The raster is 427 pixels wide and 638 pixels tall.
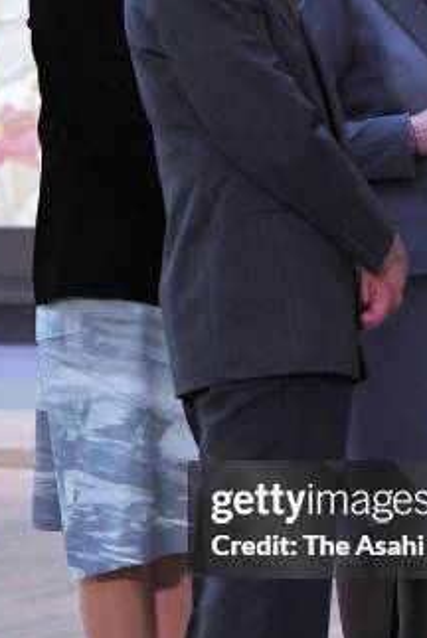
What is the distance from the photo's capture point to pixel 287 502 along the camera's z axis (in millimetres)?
8765

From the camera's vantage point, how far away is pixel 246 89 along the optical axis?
27.9 feet

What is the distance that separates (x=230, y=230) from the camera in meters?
8.61

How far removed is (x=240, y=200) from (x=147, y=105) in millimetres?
376

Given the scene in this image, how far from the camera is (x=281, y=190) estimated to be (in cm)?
855

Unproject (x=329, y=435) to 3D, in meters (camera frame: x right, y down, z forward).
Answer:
(0.18, 0.19, 8.81)

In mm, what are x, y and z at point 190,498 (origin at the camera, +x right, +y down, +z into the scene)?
(-40, 315, 9642)

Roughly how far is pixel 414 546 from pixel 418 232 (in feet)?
2.42

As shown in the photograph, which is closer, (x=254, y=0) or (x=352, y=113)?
(x=254, y=0)

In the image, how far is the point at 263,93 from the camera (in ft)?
27.9

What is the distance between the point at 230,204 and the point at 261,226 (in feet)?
0.20

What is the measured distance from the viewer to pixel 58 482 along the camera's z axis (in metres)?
9.97

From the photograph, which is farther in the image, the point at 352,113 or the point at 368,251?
the point at 352,113

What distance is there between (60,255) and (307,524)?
1.08 metres

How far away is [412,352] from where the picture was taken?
10.6 metres

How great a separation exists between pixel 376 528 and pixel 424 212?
0.67 meters

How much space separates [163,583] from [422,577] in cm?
97

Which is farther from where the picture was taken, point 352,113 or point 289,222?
point 352,113

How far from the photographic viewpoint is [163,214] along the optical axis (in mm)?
9728

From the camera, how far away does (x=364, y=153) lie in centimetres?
1040

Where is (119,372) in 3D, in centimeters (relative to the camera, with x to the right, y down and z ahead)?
(-17, 9, 971)
